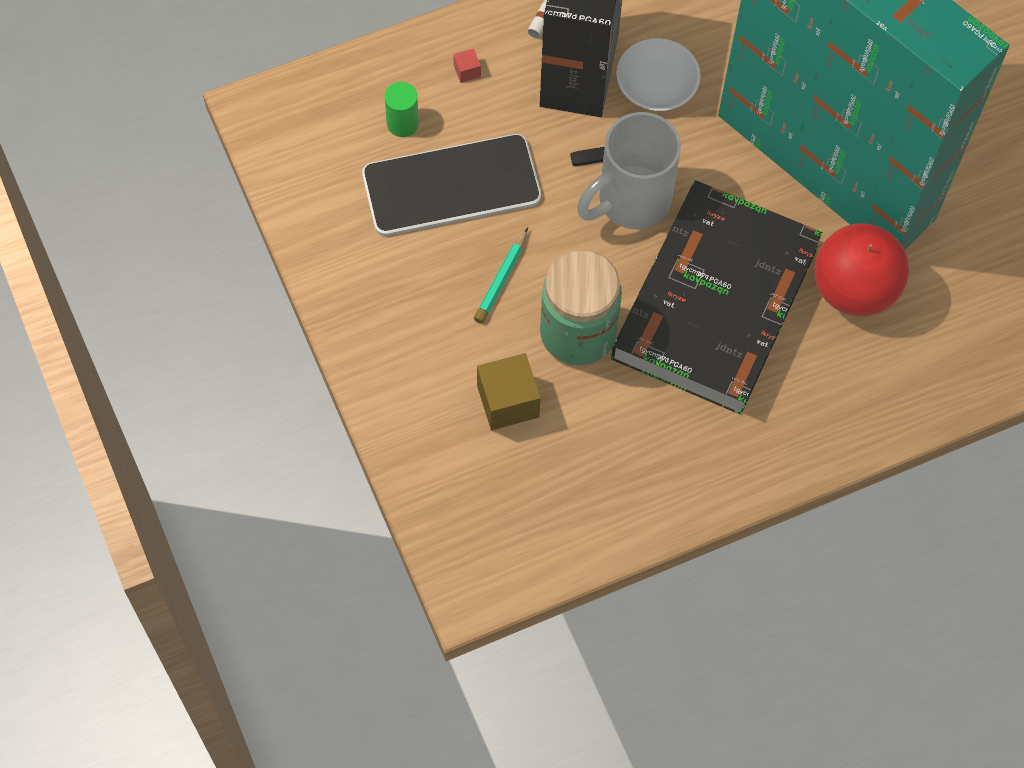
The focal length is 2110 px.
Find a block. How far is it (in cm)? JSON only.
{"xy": [508, 391], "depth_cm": 182.8}
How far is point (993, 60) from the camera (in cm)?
166.9
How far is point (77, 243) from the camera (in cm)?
298.6
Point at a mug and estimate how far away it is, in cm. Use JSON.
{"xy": [637, 155], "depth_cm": 194.6}
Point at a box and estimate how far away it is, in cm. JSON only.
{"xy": [863, 100], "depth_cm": 177.6}
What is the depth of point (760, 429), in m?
1.865
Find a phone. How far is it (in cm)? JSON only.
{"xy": [451, 184], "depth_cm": 194.9}
